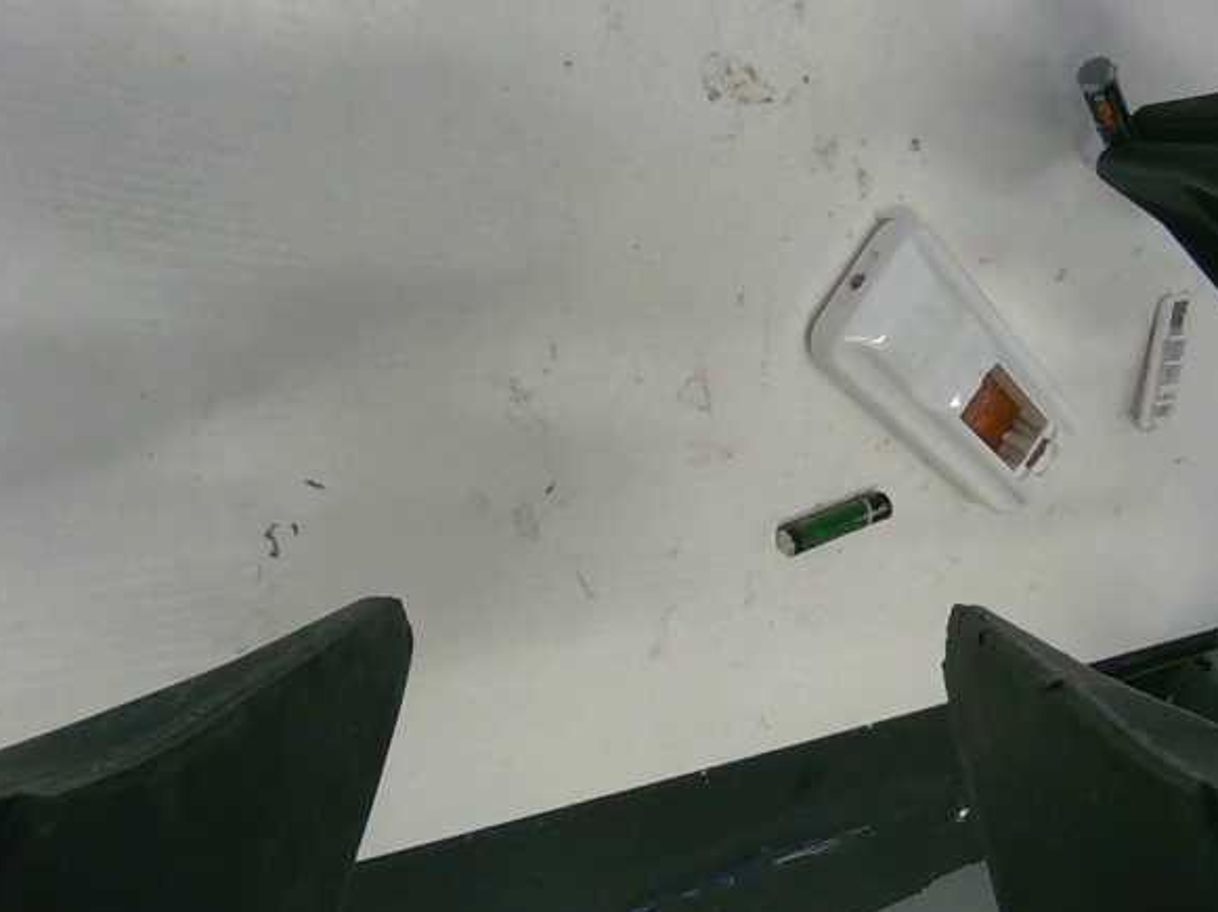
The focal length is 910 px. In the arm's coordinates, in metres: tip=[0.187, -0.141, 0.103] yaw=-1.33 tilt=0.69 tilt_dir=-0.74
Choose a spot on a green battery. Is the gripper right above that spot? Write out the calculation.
Green battery: pixel (868, 508)
Spot straight below the gripper: (461, 416)
Offset right in the picture ≈ 0.133 m
Offset up in the picture ≈ -0.063 m
Picture right, in the arm's axes = (cos(yaw), sin(yaw)) = (cos(-1.33), sin(-1.33)) = (0.238, -0.971)
Picture up, in the arm's axes = (-sin(yaw), cos(yaw)) = (0.971, 0.238)
Move = offset right × picture right + offset up × picture up = 0.133 × (0.238, -0.971) + (-0.063) × (0.971, 0.238) = (-0.030, -0.144) m
Target = tip + move = (0.187, -0.141) + (-0.030, -0.144) = (0.157, -0.285) m
Distance to move = √((-0.030)² + (-0.144)²) = 0.147 m
Lined up (within 0.02 m)? 0.147 ≥ 0.02, so no
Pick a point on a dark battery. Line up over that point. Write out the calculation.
Dark battery: pixel (1097, 74)
Spot straight below the gripper: (461, 416)
Offset right in the picture ≈ 0.197 m
Offset up in the picture ≈ 0.069 m
Picture right, in the arm's axes = (cos(yaw), sin(yaw)) = (cos(-1.33), sin(-1.33)) = (0.238, -0.971)
Picture up, in the arm's axes = (-sin(yaw), cos(yaw)) = (0.971, 0.238)
Move = offset right × picture right + offset up × picture up = 0.197 × (0.238, -0.971) + 0.069 × (0.971, 0.238) = (0.114, -0.175) m
Target = tip + move = (0.187, -0.141) + (0.114, -0.175) = (0.301, -0.316) m
Distance to move = √(0.114² + (-0.175)²) = 0.209 m
Lined up already (within 0.02 m)? 0.209 ≥ 0.02, so no
